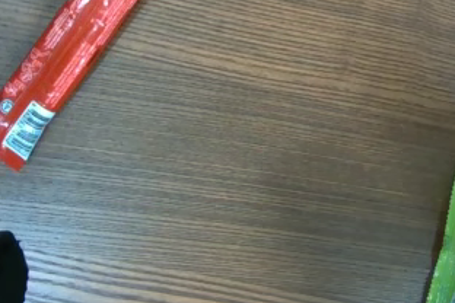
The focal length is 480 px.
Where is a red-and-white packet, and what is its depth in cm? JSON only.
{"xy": [5, 131], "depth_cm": 25.3}
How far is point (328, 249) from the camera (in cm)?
28.8
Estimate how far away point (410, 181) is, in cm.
28.9
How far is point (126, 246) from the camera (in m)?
0.274
